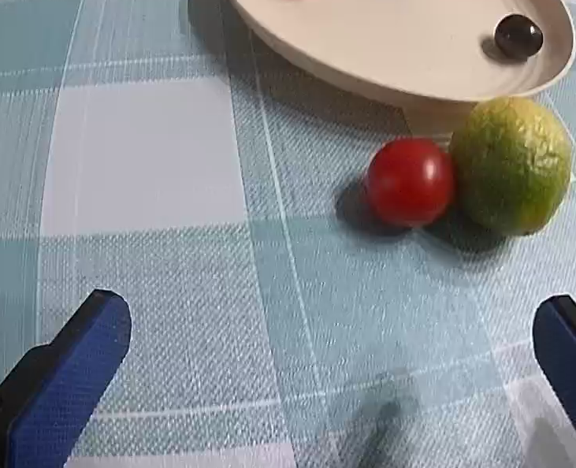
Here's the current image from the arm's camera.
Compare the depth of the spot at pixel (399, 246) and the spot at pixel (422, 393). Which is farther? The spot at pixel (399, 246).
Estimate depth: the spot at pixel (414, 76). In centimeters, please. 24.0 cm.
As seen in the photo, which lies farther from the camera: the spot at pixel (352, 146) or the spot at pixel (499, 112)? The spot at pixel (352, 146).
